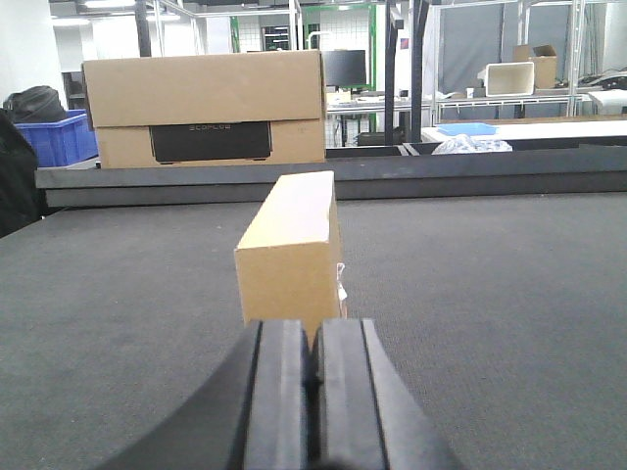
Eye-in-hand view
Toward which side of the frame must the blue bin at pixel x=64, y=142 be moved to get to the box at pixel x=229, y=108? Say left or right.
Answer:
right
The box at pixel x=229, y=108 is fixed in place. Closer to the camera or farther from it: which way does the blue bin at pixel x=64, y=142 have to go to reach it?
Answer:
closer
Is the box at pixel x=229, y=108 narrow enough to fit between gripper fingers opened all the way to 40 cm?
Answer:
yes
